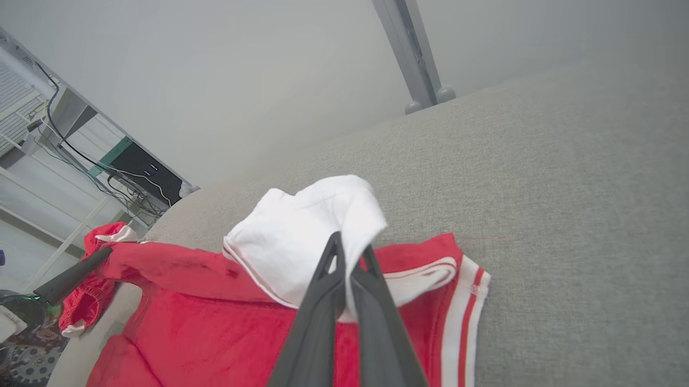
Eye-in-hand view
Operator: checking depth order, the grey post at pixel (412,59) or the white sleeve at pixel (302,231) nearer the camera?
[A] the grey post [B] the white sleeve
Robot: B
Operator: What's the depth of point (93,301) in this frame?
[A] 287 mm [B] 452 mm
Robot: B
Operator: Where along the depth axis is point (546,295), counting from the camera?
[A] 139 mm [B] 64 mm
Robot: A
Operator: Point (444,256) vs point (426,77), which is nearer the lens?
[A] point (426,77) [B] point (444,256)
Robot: B
